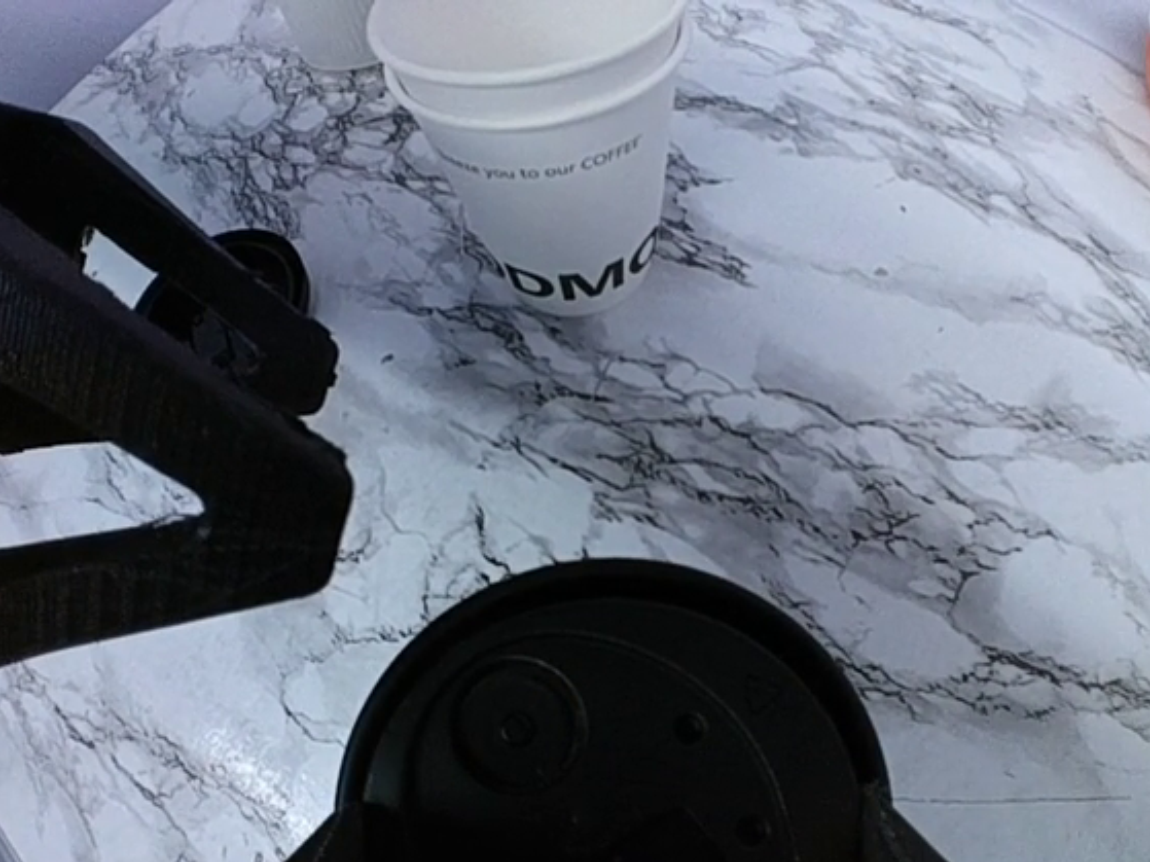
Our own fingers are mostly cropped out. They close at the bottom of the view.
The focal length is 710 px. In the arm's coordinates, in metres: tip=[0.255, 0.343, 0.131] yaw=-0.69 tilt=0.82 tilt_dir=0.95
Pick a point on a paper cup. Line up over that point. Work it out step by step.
Paper cup: pixel (540, 56)
Spot straight below the gripper: (606, 847)
Error right in the picture ≈ -0.012 m
Error up in the picture ≈ 0.162 m
Picture right, in the arm's axes = (cos(yaw), sin(yaw)) = (cos(-0.69), sin(-0.69)) = (0.771, -0.637)
Picture up, in the arm's axes = (-sin(yaw), cos(yaw)) = (0.637, 0.771)
Move = error right · picture right + error up · picture up = -0.012 · (0.771, -0.637) + 0.162 · (0.637, 0.771) = (0.094, 0.133) m
Target = tip + move = (0.255, 0.343) + (0.094, 0.133) = (0.349, 0.476) m
Length of the move = √(0.094² + 0.133²) = 0.163 m
Lined up already (within 0.02 m)? 0.163 ≥ 0.02, so no
